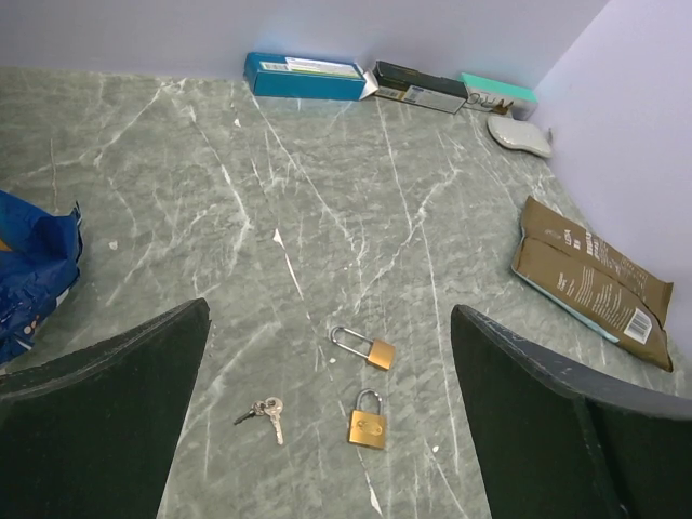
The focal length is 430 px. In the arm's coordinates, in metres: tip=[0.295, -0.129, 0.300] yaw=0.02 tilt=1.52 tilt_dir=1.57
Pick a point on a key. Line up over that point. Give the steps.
Key: at (273, 404)
Where the gripper would land: (221, 463)
Gap right in the image ≈ 0.039 m
Gap up in the image ≈ 0.056 m
Image right, in the arm's axes = (cos(yaw), sin(yaw)) = (cos(0.02), sin(0.02)) = (1.000, 0.020)
Image up, in the arm's axes = (-sin(yaw), cos(yaw)) = (-0.020, 1.000)
Move = gap right × image right + gap up × image up = 0.039 × (1.000, 0.020) + 0.056 × (-0.020, 1.000) = (0.038, 0.057) m
Target = tip + move = (0.295, -0.129) + (0.038, 0.057) = (0.333, -0.072) m
Length of the move = √(0.038² + 0.057²) = 0.069 m
Already lined up (within 0.02 m)? 0.069 ≥ 0.02, so no
